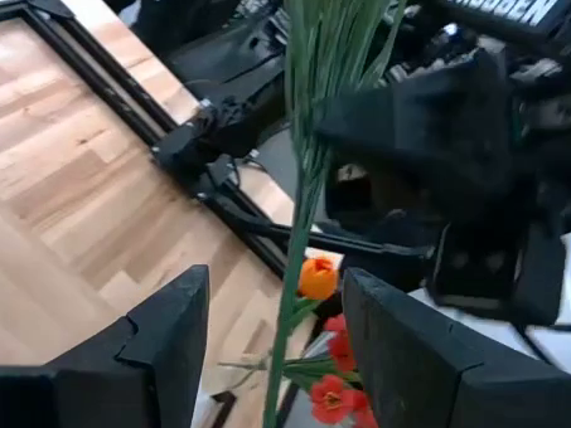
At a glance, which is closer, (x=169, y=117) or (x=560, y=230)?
(x=560, y=230)

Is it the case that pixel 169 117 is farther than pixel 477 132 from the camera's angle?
Yes

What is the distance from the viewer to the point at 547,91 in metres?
0.169

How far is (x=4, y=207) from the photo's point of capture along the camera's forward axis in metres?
0.344

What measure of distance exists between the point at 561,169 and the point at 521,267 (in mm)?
44

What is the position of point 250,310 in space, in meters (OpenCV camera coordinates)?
(-0.059, 0.157, 0.662)

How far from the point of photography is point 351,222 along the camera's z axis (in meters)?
0.239

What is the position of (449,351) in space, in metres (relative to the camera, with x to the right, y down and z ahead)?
(0.026, 0.022, 0.067)

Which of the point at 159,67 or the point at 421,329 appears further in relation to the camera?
the point at 159,67

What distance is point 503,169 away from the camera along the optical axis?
0.546 feet

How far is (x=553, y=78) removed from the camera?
0.546ft

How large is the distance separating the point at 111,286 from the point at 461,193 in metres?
0.475

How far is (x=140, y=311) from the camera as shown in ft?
0.243

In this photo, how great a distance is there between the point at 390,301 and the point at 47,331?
0.333 m

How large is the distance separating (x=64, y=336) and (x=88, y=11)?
0.636m

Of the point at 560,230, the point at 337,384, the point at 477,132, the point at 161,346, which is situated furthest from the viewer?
the point at 337,384

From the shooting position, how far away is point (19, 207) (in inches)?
19.23

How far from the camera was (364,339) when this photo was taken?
9.5cm

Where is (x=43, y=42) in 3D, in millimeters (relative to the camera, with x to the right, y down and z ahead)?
(-396, -282, 627)

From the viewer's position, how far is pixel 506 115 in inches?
6.49

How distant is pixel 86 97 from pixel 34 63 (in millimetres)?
89

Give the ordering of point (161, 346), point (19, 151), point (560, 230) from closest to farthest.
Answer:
point (161, 346)
point (560, 230)
point (19, 151)

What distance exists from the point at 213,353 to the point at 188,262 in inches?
5.57
